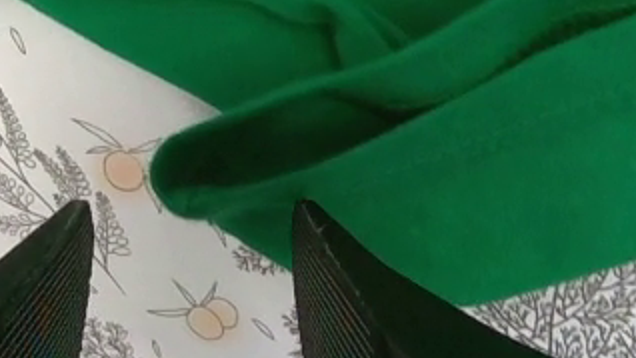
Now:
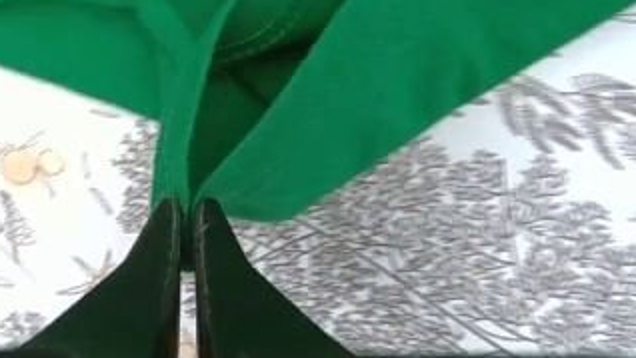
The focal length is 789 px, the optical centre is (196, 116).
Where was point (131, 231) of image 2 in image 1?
[245, 268]
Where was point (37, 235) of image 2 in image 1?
[132, 247]
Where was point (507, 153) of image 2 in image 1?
out of view
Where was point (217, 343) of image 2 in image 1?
on the gripper
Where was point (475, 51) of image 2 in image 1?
out of view
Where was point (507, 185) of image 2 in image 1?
out of view
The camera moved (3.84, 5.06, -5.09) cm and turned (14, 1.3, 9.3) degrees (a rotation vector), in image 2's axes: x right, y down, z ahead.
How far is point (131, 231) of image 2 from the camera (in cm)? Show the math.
Match in image 1: (245, 268)
Lens distortion: small
Without the rotation = (245, 268) rotated by (-14, -1.3, -9.3) degrees = (273, 471)
Parallax in y = 471 − 231 = 240 px
Pixels from centre = 471 − 116 = 355 px
Depth = (focal length × move down − pixels from centre × move ahead) / parallax = (789 × 5.06 − 355 × (-5.09)) / 240 = (3992.34 − (-1806.95)) / 240 = 5799.29 / 240 = 24.2 cm
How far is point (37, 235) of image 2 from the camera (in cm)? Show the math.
Match in image 1: (132, 247)
Lens distortion: small
Without the rotation = (132, 247) rotated by (-14, -1.3, -9.3) degrees = (149, 469)
Parallax in y = 469 − 235 = 234 px
Pixels from centre = 469 − 116 = 353 px
Depth = (focal length × move down − pixels from centre × move ahead) / parallax = (789 × 5.06 − 353 × (-5.09)) / 234 = (3992.34 − (-1796.77)) / 234 = 5789.11 / 234 = 24.7 cm
